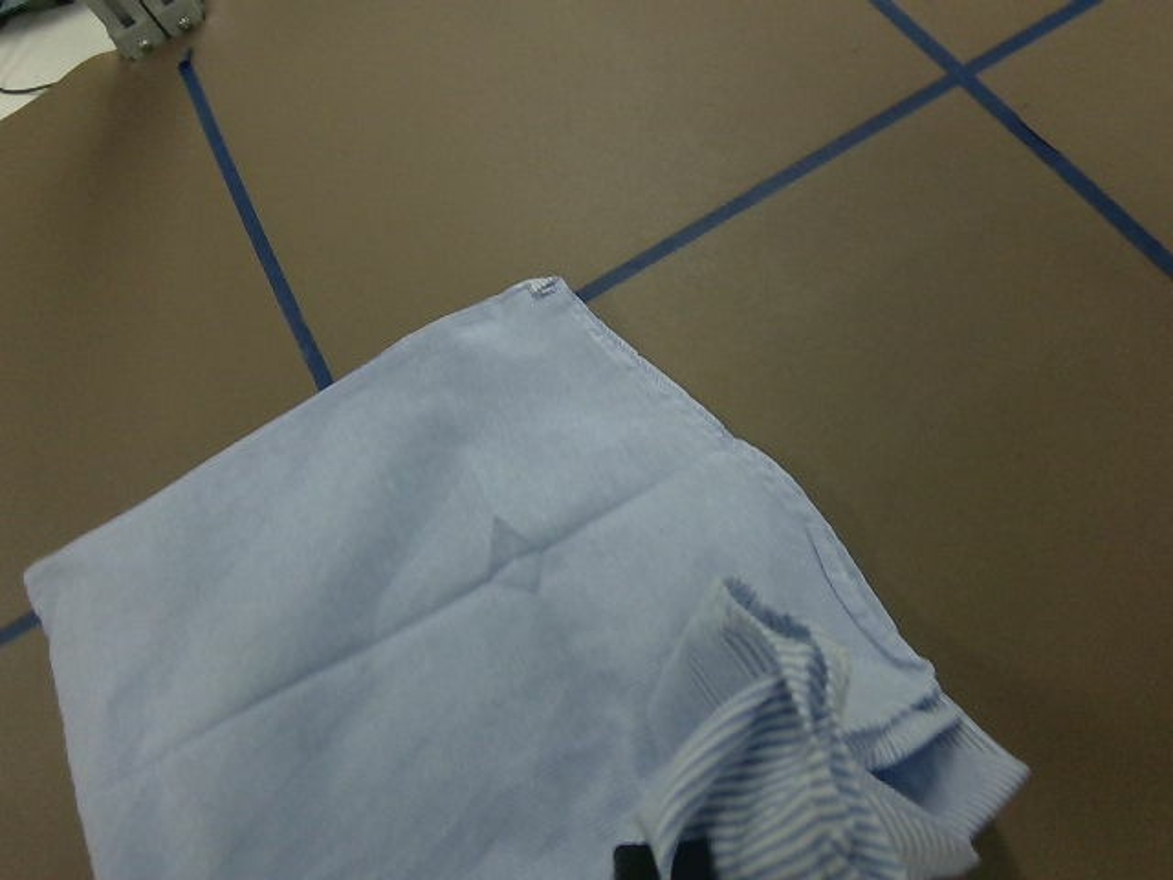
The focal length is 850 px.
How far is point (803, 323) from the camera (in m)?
0.43
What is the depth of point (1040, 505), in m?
0.37
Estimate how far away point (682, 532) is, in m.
0.39
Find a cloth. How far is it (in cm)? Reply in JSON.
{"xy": [409, 640], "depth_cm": 40.3}
